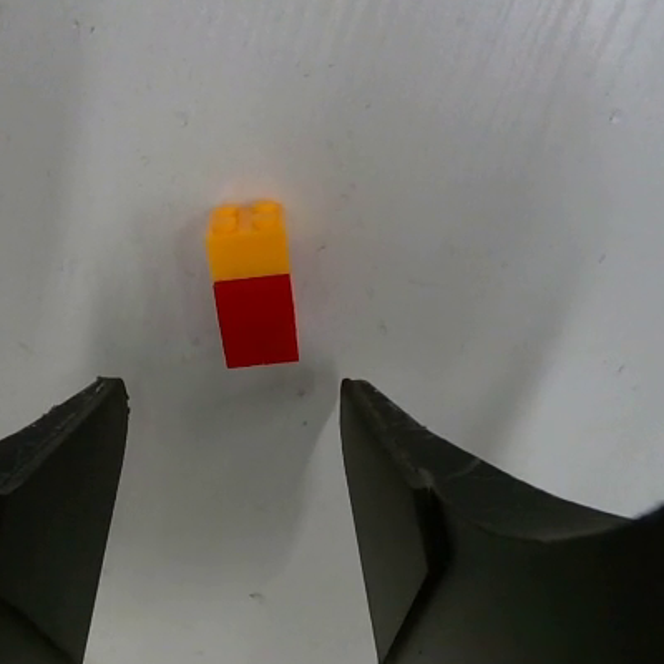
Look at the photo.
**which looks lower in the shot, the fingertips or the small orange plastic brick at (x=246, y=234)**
In the shot, the fingertips appear lower than the small orange plastic brick at (x=246, y=234).

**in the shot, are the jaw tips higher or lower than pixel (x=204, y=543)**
In the shot, the jaw tips appear higher than pixel (x=204, y=543).

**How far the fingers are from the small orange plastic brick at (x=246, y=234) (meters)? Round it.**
Close to 0.04 m.

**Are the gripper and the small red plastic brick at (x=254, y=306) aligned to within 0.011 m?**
nope

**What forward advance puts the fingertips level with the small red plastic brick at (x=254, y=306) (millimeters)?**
6 mm forward.

